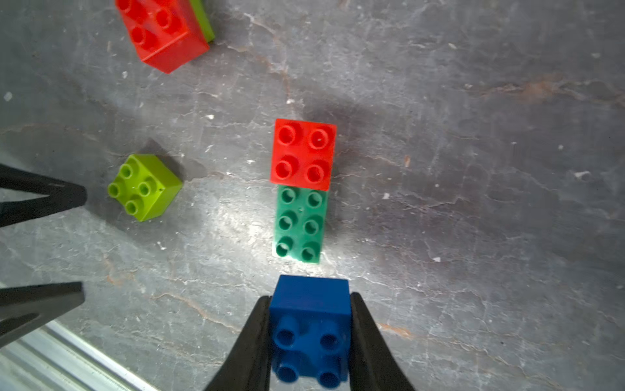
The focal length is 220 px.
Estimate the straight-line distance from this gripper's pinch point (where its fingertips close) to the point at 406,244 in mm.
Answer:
88

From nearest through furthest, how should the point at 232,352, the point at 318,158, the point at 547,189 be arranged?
the point at 232,352 → the point at 318,158 → the point at 547,189

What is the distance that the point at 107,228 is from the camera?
0.179 metres

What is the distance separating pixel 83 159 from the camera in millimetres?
174

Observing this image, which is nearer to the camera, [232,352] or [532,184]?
[232,352]

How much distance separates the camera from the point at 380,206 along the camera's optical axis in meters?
0.149

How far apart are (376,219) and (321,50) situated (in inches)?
4.34

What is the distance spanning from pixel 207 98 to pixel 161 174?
0.194ft

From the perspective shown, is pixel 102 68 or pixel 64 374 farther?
pixel 64 374

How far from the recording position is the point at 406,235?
0.490ft

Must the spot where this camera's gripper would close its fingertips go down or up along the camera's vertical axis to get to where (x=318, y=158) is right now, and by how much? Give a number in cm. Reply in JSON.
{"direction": "up", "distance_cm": 6.6}

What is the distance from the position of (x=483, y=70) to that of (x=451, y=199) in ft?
0.244

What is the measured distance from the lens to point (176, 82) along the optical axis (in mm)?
156

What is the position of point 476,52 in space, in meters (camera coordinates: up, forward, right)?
(0.077, 0.131, 0.101)

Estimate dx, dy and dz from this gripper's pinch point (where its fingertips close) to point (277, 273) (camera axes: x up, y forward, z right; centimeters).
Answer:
(-0.8, 7.0, -2.3)

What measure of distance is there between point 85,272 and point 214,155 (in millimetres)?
155

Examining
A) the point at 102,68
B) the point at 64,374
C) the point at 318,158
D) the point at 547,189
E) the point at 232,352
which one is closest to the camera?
the point at 232,352

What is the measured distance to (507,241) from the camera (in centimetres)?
14.2

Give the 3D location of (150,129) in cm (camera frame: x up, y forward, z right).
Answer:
(4.2, 16.3, -11.7)

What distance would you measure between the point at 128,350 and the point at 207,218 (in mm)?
140

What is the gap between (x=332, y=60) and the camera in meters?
0.141

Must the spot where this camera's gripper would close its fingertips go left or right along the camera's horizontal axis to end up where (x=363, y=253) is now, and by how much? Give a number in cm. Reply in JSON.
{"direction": "right", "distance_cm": 3.8}

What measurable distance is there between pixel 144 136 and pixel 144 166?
32 mm

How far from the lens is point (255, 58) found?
147 millimetres

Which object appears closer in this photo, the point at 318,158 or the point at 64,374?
the point at 318,158

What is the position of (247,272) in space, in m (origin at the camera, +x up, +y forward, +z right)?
(-0.059, 0.168, -0.046)

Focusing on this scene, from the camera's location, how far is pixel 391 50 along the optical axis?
0.447 ft
